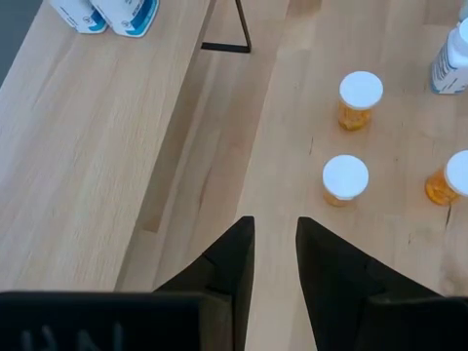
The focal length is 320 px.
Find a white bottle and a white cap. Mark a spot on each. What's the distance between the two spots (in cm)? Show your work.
White bottle: at (462, 58), depth: about 33.6 cm
White cap: at (345, 171), depth: about 32.1 cm
Offset in the image plane: about 17.9 cm
Depth offset = 33.6 - 32.1 = 1.5 cm
Straight-line distance = sqrt(offset in the image plane^2 + depth offset^2) = sqrt(17.9^2 + 1.5^2) = 18.0 cm
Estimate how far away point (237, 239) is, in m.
0.085
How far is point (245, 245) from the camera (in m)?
0.082
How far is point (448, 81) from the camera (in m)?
0.370
